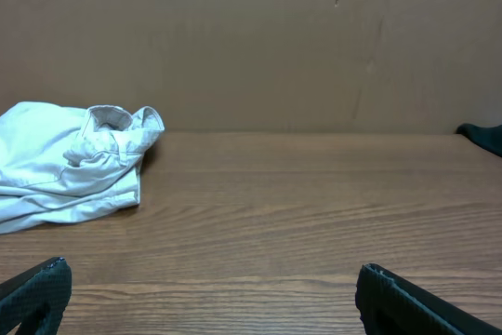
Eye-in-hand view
How far is the cream garment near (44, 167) in front of your fingers, counting only the direction they point (inches)? Leave out the unit.
=> 10.7
What lateral correction lines the TCP up with the cream garment (inches)?
=> 8.6 to the left
